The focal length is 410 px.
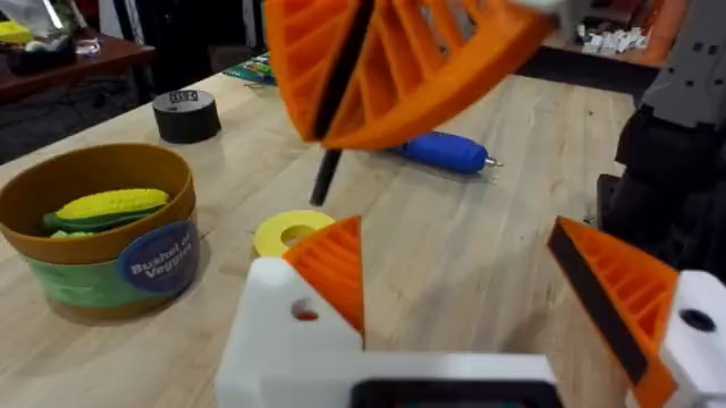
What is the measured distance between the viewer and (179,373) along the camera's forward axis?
1.006 ft

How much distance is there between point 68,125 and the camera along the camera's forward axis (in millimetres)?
2588

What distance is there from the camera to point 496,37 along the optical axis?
0.336ft

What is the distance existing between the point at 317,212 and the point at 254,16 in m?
2.162

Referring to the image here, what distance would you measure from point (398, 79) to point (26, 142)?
300.7cm

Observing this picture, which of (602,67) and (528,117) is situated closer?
(528,117)

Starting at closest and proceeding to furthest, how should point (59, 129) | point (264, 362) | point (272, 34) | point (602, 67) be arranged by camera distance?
point (264, 362), point (272, 34), point (602, 67), point (59, 129)

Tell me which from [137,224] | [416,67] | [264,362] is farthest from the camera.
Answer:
[137,224]

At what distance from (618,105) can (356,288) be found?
850 millimetres

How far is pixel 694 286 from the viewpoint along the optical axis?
15.3 cm

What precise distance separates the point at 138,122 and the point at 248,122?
166 millimetres

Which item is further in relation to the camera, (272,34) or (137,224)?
(137,224)

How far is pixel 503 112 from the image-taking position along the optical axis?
2.403 feet

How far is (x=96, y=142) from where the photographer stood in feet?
1.917

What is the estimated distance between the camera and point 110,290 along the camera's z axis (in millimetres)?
311

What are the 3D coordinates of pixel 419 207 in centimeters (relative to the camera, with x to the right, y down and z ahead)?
(7.0, 0.0, 48.9)

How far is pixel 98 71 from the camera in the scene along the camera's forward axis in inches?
47.21

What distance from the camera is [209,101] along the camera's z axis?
595mm

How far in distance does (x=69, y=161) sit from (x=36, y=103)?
10.514 ft

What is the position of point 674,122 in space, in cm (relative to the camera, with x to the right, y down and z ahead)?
(26.7, -7.2, 35.0)

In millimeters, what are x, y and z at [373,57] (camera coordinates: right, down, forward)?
(4, -45, 122)

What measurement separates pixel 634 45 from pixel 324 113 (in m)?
1.691

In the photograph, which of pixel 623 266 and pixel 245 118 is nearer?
pixel 623 266
